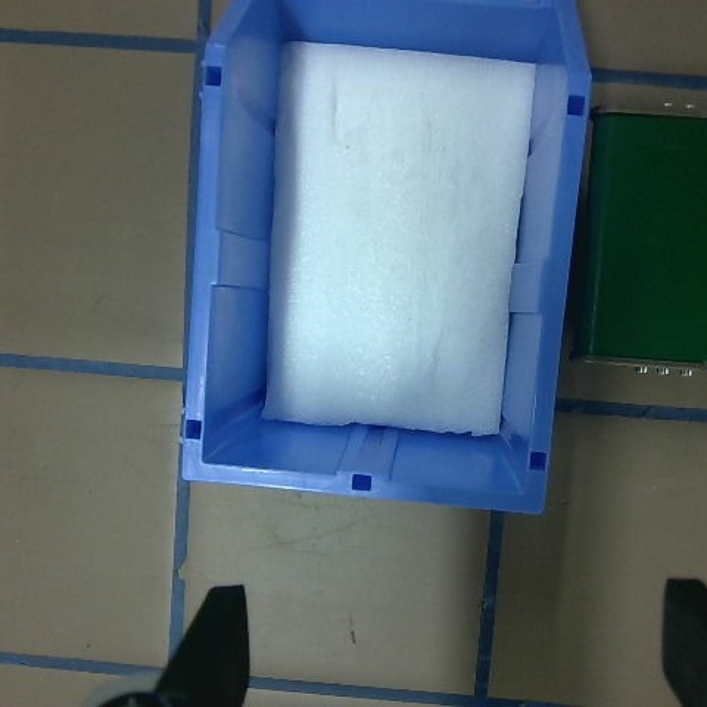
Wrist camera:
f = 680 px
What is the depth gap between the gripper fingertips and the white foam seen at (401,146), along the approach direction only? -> Roughly 32.5 cm
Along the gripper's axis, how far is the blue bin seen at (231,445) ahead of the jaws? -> Roughly 25.2 cm
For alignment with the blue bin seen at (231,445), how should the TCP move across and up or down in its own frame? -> Left by 11.5 cm and down by 2.6 cm
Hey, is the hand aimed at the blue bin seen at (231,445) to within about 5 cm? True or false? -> False
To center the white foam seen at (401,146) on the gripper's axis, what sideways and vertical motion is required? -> Left by 1.2 cm and up by 16.4 cm
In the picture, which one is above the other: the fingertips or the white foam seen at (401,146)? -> The white foam seen at (401,146)
